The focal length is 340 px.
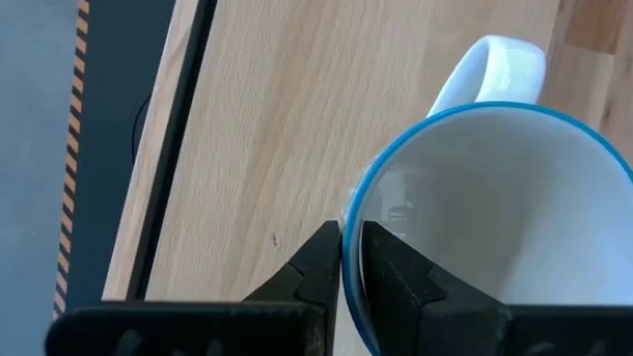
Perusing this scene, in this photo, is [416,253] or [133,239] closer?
[416,253]

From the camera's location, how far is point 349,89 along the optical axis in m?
0.193

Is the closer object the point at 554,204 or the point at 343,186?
the point at 554,204

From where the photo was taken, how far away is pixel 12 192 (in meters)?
1.075

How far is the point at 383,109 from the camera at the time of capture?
0.192 metres

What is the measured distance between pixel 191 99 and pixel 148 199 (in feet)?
0.235

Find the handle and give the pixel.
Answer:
[499, 65]

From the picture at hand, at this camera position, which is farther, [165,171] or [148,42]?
[148,42]

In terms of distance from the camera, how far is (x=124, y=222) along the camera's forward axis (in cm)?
23.4

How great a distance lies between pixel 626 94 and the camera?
0.234m

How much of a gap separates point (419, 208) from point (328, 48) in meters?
0.110

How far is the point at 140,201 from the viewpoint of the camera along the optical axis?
0.736ft

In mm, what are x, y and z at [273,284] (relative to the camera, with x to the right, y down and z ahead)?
(-8, 21, 65)

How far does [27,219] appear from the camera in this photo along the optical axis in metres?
1.075

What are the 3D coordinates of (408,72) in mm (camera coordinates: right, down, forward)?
(53, -61, 192)

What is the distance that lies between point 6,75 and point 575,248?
4.870 feet

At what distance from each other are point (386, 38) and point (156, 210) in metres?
0.175

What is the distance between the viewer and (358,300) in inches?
3.48
